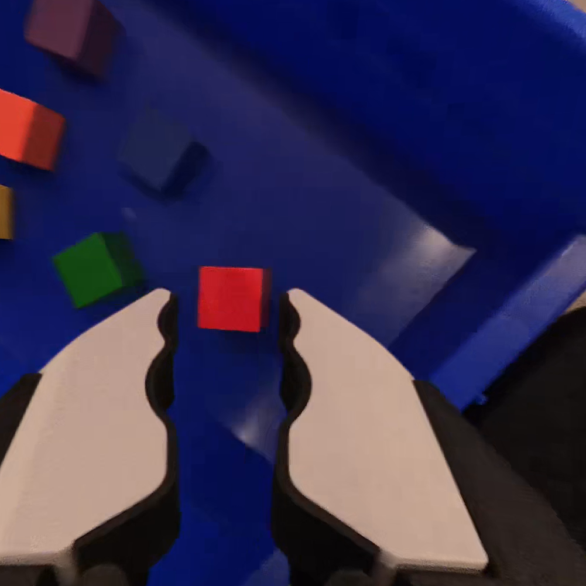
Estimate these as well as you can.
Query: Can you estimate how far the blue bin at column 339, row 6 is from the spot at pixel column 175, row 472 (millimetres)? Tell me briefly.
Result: Somewhere around 131 mm.
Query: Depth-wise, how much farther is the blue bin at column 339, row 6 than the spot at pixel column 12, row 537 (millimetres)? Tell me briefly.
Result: Just about 82 mm.
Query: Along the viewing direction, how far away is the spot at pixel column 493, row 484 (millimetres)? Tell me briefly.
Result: That's 76 mm.
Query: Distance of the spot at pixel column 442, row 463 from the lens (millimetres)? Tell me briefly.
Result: Around 79 mm.
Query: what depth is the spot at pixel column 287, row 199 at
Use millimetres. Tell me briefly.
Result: Depth: 207 mm.
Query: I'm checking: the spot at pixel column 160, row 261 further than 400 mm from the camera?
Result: No
